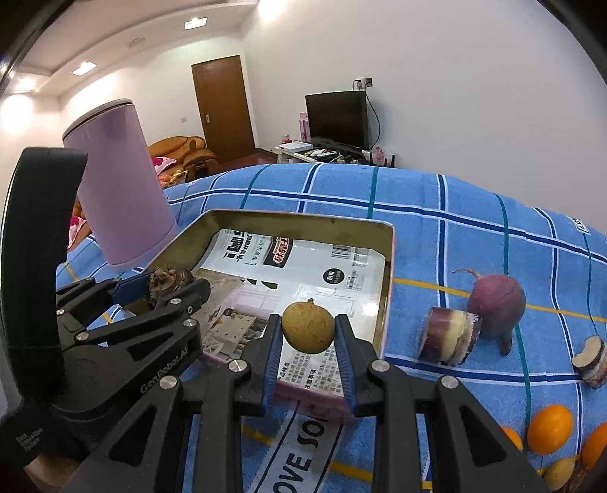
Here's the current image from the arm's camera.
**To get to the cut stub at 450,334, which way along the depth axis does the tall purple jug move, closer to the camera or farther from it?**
closer

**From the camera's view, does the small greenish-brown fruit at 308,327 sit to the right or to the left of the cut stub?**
left

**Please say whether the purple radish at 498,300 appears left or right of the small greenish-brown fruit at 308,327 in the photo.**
right

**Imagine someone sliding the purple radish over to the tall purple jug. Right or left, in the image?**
left

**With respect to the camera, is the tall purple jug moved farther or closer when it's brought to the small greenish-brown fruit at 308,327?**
closer

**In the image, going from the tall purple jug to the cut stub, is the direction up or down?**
down

